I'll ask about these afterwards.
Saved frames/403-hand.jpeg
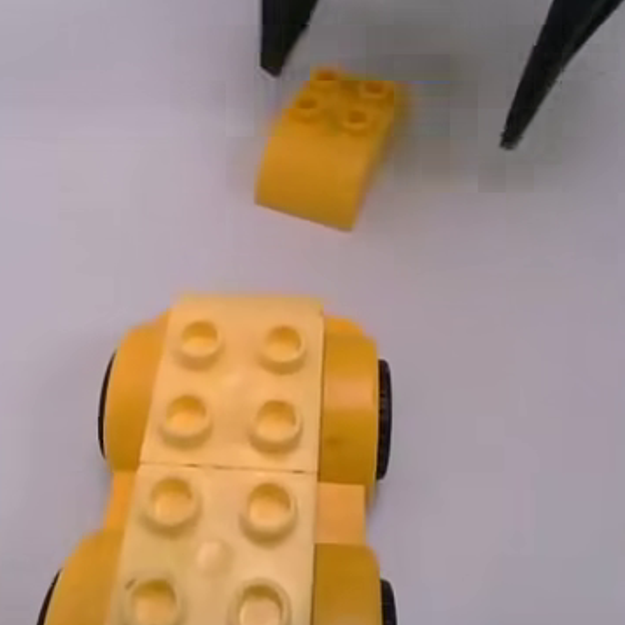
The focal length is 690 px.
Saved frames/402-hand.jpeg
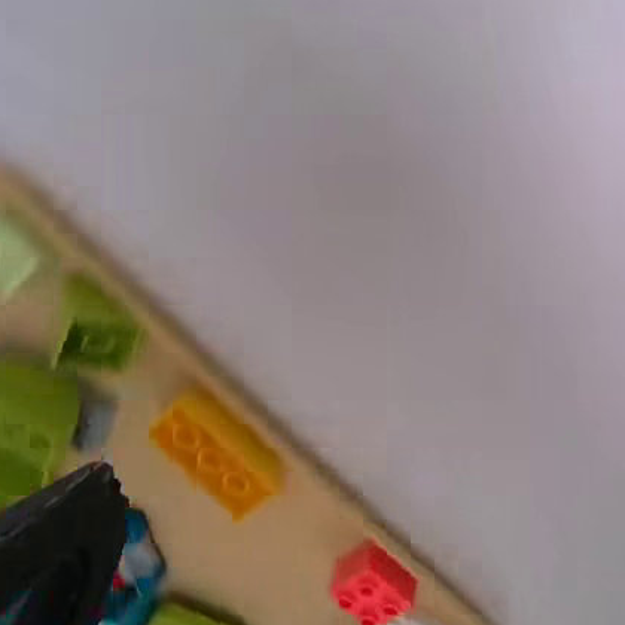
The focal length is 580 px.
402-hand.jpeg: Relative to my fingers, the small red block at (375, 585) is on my left.
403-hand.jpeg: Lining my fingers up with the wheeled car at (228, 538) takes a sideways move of 0.5 inches to the left.
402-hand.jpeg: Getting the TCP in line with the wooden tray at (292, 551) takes 2.3 inches to the left and 7.6 inches down.
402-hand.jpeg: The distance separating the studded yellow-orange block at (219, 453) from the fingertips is 7.7 inches.
